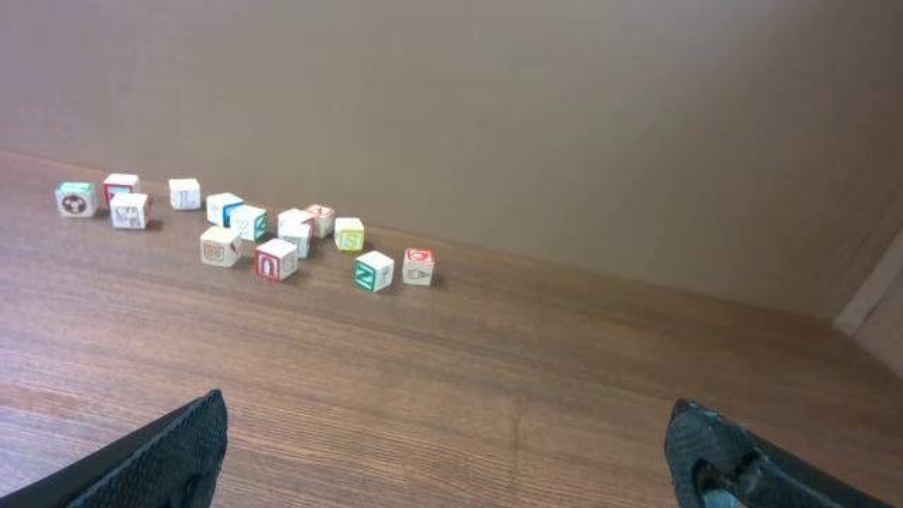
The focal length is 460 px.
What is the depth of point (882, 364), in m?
0.545
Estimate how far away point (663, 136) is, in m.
0.553
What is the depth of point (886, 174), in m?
0.551
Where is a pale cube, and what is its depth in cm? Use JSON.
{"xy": [277, 253], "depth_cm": 45.3}
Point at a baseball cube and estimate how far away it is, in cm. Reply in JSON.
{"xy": [76, 196], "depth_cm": 49.2}
